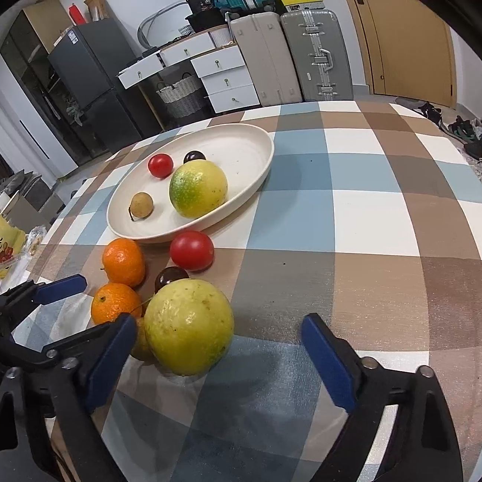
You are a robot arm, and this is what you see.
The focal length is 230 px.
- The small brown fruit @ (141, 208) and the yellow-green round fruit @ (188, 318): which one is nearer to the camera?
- the yellow-green round fruit
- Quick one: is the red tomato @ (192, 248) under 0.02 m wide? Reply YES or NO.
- NO
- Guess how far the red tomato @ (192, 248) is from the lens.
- 0.153 m
